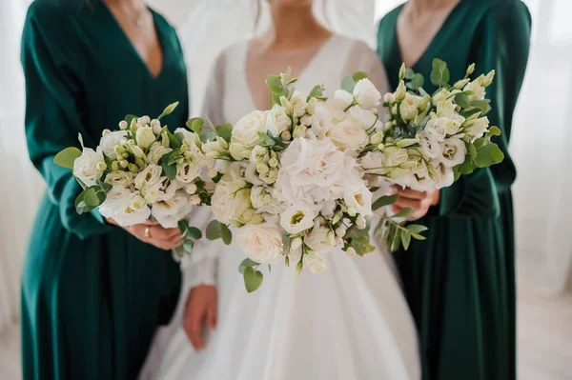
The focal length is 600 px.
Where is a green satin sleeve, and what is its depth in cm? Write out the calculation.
Pixel: (55, 113)
Edges: (38, 9), (80, 237)
Size in the image = √((80 − 38)² + (237 − 9)²) = 232 px
Physical size ≈ 51.0 cm
Depth = focal length × physical size ÷ size in the image = 600 × 51.0 ÷ 232 = 131.9 cm
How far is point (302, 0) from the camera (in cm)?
139.1
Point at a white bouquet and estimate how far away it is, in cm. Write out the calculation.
Pixel: (142, 175)
Edges: (54, 158), (213, 189)
Size in the image = √((213 − 54)² + (189 − 158)²) = 162 px
Physical size ≈ 28.6 cm
Depth = focal length × physical size ÷ size in the image = 600 × 28.6 ÷ 162 = 105.9 cm
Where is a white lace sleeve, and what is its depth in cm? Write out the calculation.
Pixel: (203, 213)
Edges: (199, 284), (222, 53)
Size in the image = √((222 − 199)² + (284 − 53)²) = 232 px
Physical size ≈ 55.3 cm
Depth = focal length × physical size ÷ size in the image = 600 × 55.3 ÷ 232 = 143.0 cm
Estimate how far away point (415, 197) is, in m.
1.250
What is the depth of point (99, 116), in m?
1.362
